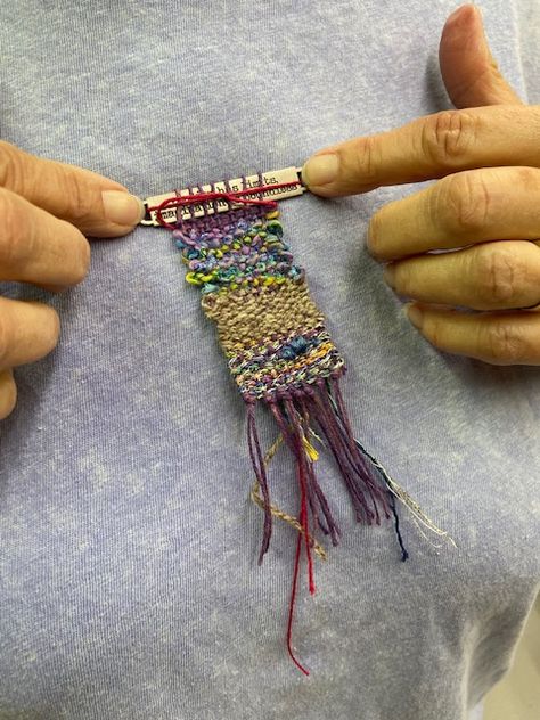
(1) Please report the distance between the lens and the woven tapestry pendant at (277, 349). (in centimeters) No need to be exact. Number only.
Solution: 21
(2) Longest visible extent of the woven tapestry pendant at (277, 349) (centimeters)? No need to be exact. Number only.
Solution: 13
